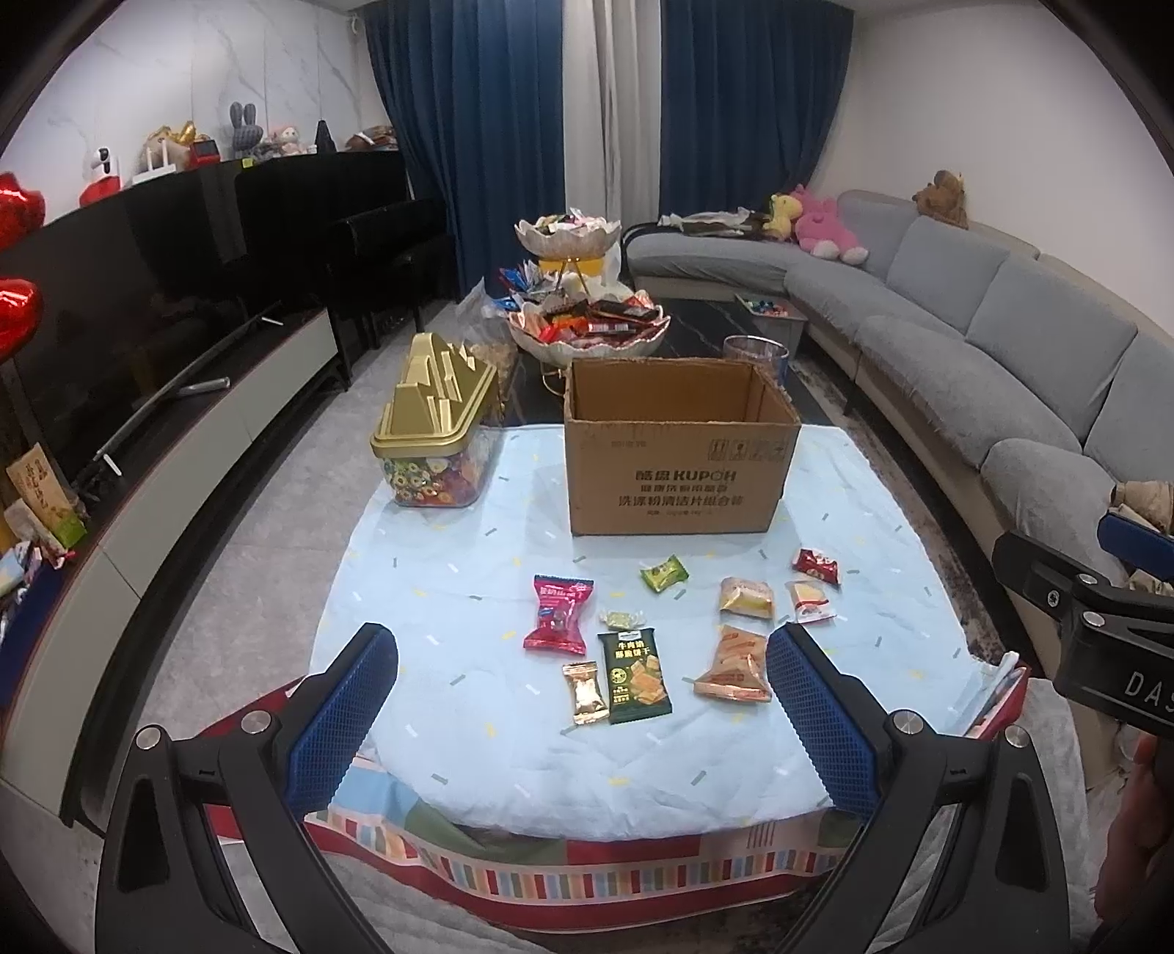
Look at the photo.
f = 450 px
From the camera's point of view, is the light blue cloth at (475, 720) or the cardboard box at (674, 445) farther away?
(1) the cardboard box
(2) the light blue cloth
1
How far should the jaws open to grab the dark green cracker packet at (637, 690)?
(1) 4.7 centimeters
(2) 2.5 centimeters
(3) 1.3 centimeters
(4) 0.7 centimeters
1
camera to the gold lid at (438, 402) distance pls
(1) 49.2 centimeters
(2) 28.9 centimeters
1
